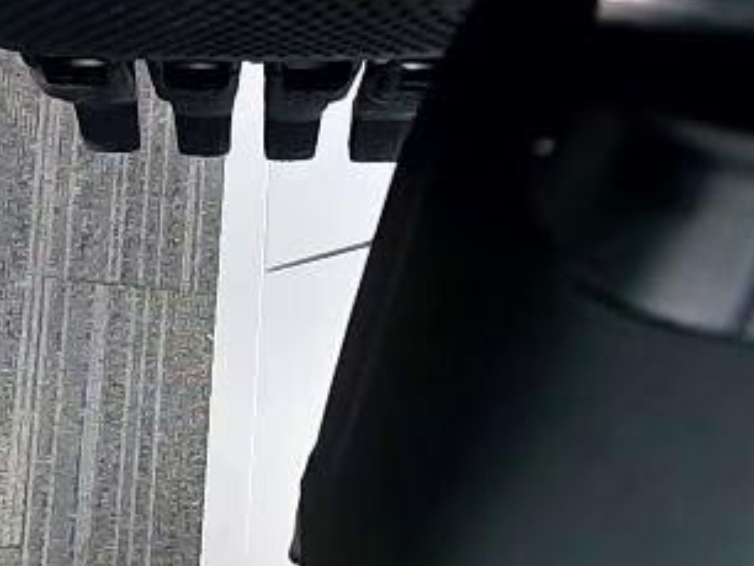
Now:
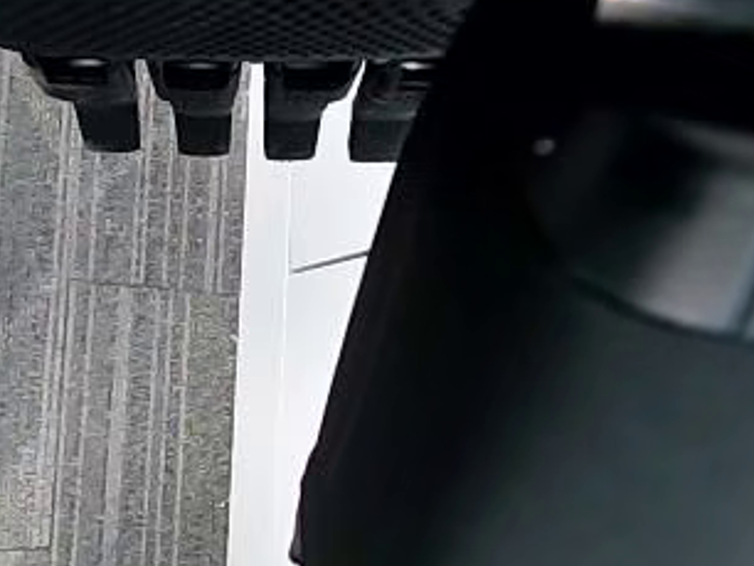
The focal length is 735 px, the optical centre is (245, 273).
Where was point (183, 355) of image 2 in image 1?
[159, 353]
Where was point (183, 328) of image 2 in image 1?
[159, 326]
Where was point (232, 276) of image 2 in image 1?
[209, 275]
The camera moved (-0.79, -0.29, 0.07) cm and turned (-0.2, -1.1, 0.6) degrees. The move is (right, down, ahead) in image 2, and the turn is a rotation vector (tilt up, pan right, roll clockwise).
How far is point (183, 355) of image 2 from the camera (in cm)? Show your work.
In image 1: (159, 353)
Lens distortion: small
Corrected for the turn = (159, 353) rotated by (0.2, 1.1, -0.6) degrees = (174, 351)
Parallax in x = 174 - 183 = -9 px, too small to triangulate
Depth by eye ≈ 62.4 cm
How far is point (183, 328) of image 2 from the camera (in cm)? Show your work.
In image 1: (159, 326)
Lens distortion: small
Corrected for the turn = (159, 326) rotated by (0.2, 1.1, -0.6) degrees = (174, 324)
Parallax in x = 174 - 183 = -9 px, too small to triangulate
Depth by eye ≈ 62.6 cm
